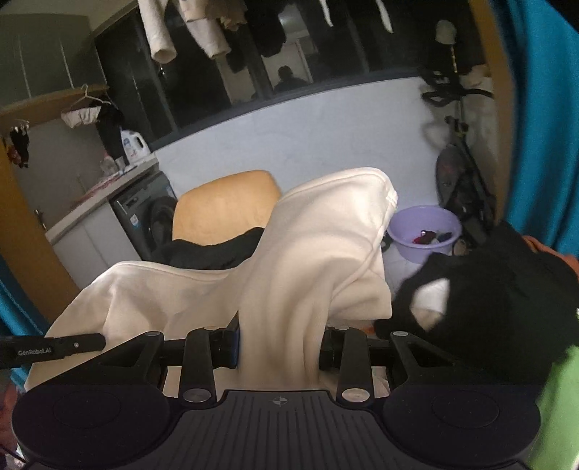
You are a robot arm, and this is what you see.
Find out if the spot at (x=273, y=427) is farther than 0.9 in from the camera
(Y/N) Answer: Y
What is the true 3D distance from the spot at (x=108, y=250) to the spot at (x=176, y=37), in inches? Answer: About 62.8 in.
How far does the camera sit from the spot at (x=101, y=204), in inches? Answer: I'd estimate 56.1 in.
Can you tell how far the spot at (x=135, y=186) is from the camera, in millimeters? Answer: I'd say 1742 mm.
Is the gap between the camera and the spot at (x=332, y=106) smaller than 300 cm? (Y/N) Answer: Y
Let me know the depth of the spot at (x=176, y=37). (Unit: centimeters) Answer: Roughly 142.6 cm.
